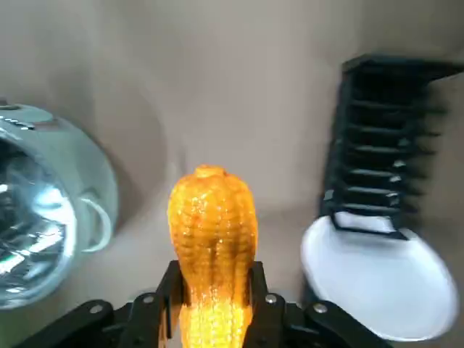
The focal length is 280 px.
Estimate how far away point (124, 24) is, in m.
0.396
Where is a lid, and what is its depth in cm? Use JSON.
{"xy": [38, 219], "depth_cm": 41.0}
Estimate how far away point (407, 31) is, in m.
0.384
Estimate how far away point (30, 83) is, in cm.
41.9
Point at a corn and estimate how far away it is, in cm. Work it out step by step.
Pixel: (212, 217)
Endpoints: (177, 256), (254, 256)
Span in pixels = 254 − 177 = 77 px
Physical span ≈ 3.6 cm
Distance = focal length × physical span ÷ span in pixels = 280 × 3.6 ÷ 77 = 13.1 cm
